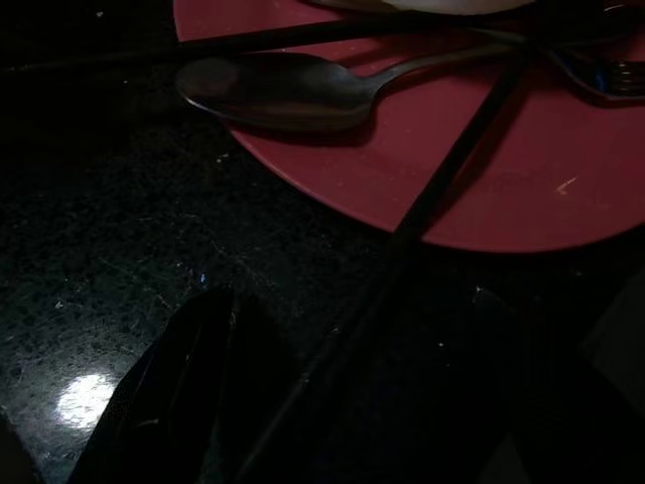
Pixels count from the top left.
What is the depth value of the chopstick @ [443, 171]?
[a] 200 mm
[b] 330 mm
[c] 121 mm
[d] 544 mm
=> c
Looking at this photo, what's the depth of the spot at pixel [168, 424]?
[a] 121 mm
[b] 64 mm
=> b
How much further from the camera does the spot at pixel [454, 15] appear to be than the spot at pixel [101, 437]?
[a] 78 mm
[b] 41 mm
=> a
Which one is closer to the lens, the spot at pixel [144, 371] or the spot at pixel [333, 156], in this image?
[a] the spot at pixel [144, 371]
[b] the spot at pixel [333, 156]
=> a
